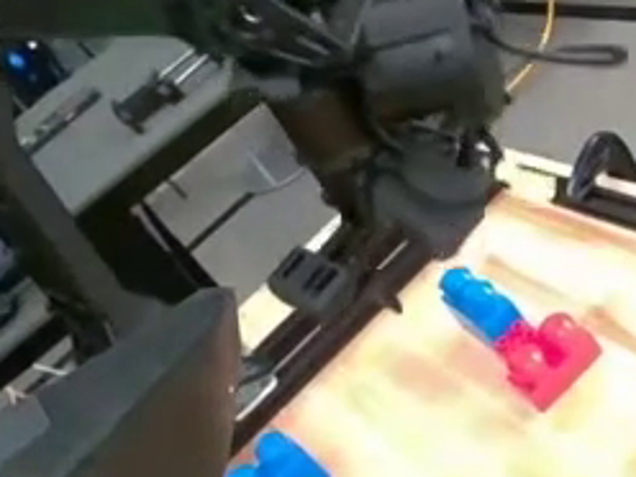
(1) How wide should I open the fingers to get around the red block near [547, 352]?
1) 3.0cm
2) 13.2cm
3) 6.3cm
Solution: 3) 6.3cm
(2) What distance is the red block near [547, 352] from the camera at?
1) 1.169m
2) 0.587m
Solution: 2) 0.587m
